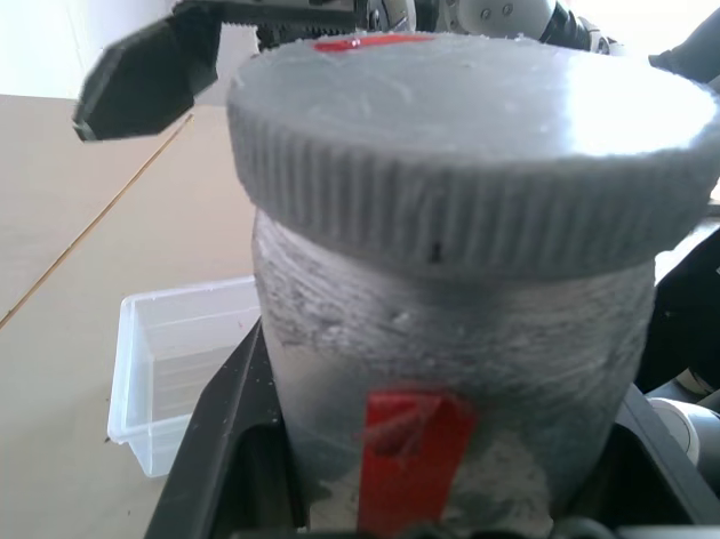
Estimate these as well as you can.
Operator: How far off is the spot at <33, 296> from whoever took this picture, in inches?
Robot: Approx. 12.4 in
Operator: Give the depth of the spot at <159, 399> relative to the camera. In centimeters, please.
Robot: Approx. 24.8 cm
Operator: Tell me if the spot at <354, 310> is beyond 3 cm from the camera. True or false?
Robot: True
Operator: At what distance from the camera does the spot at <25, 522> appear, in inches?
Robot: Approx. 7.7 in
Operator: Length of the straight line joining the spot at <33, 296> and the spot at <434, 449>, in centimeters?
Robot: Approx. 35.1 cm
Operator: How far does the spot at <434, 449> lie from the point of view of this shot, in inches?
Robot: Approx. 2.4 in
